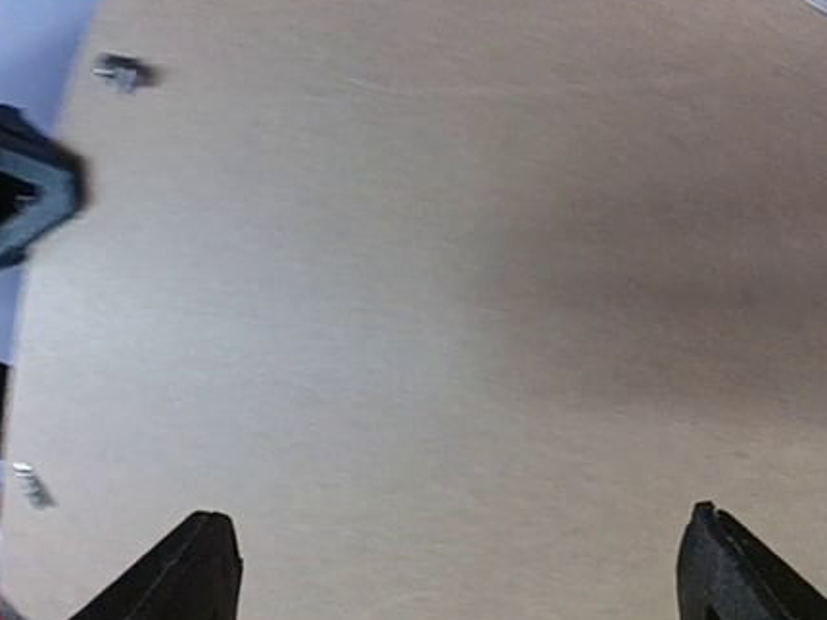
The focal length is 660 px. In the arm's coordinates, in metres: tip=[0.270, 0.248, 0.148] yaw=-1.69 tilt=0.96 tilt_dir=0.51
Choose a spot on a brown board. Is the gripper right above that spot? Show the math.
Brown board: pixel (505, 237)
Going straight down, the gripper lands at: (696, 476)
Error right in the image ≈ -0.034 m
Error up in the image ≈ 0.068 m
Image right, in the arm's axes = (cos(yaw), sin(yaw)) = (cos(-1.69), sin(-1.69)) = (-0.119, -0.993)
Image up, in the arm's axes = (-sin(yaw), cos(yaw)) = (0.993, -0.119)
Move = error right × image right + error up × image up = -0.034 × (-0.119, -0.993) + 0.068 × (0.993, -0.119) = (0.072, 0.026) m
Goal = tip + move = (0.270, 0.248) + (0.072, 0.026) = (0.342, 0.274) m
Distance to move = √(0.072² + 0.026²) = 0.077 m
Lined up (within 0.02 m)? 0.077 ≥ 0.02, so no
